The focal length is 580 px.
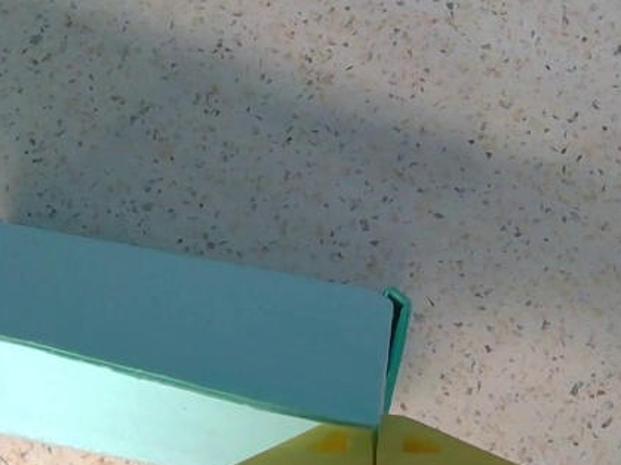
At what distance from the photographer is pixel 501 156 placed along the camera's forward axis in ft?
0.720

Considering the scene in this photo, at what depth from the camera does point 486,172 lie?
0.719 ft

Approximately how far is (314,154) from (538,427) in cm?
13.1

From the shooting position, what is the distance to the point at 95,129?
0.237 m

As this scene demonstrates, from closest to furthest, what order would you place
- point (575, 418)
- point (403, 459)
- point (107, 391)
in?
point (403, 459), point (107, 391), point (575, 418)

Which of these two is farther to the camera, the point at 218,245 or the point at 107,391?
the point at 218,245

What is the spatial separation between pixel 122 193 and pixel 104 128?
1.10 inches

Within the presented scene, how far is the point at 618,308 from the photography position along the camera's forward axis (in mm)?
206

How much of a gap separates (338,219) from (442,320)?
5.4cm

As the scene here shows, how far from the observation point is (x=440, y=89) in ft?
0.741

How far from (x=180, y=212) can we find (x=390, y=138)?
0.086 m

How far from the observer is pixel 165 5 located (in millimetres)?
243

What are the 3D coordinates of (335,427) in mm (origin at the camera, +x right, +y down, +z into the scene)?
(4, 29, 85)

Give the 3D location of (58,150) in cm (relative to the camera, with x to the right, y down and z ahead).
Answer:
(-9.8, -3.2, 23.7)

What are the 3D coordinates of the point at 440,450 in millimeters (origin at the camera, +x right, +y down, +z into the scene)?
(17, 29, 76)

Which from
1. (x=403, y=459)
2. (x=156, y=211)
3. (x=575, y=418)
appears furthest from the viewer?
(x=156, y=211)

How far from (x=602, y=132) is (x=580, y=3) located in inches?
2.18

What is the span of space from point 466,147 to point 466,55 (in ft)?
0.126

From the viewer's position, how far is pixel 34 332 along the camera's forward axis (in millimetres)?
98

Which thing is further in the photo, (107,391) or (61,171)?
(61,171)

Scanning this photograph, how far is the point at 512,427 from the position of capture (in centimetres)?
20.3

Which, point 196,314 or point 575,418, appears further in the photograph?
point 575,418

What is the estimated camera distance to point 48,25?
0.809 ft
